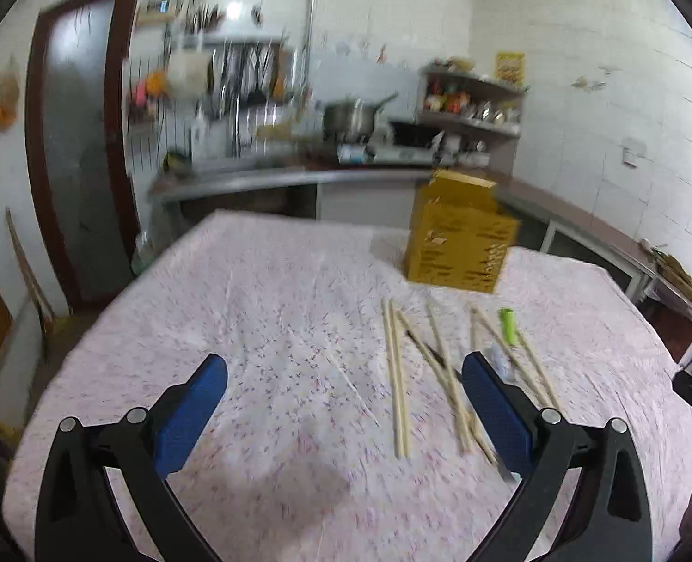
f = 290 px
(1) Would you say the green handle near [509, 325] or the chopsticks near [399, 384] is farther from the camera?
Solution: green handle
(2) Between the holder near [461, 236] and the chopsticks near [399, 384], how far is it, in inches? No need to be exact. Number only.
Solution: 9
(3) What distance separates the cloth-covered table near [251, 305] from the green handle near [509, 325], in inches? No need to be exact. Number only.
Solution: 14
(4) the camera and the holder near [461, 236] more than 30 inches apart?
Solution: No
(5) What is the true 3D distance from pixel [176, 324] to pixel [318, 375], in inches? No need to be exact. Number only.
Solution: 7
